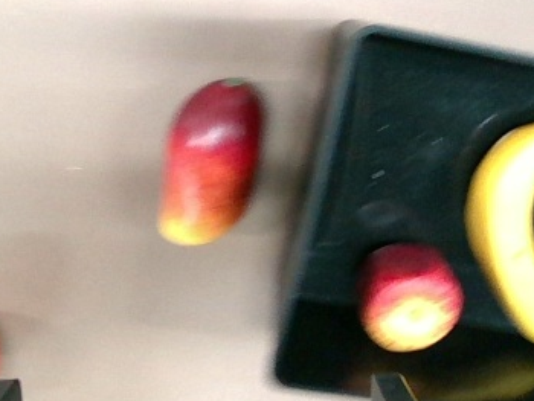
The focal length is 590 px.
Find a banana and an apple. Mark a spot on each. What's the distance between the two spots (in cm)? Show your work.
Banana: pixel (499, 209), depth ≈ 41.4 cm
Apple: pixel (411, 293), depth ≈ 40.6 cm
Offset across the image ≈ 8.6 cm
Depth offset = 41.4 - 40.6 = 0.8 cm
Distance = sqrt(offset across the image^2 + depth offset^2) = sqrt(8.6^2 + 0.8^2) = 8.6 cm
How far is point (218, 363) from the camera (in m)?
0.503
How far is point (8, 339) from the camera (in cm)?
49.1
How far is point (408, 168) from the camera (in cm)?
43.9
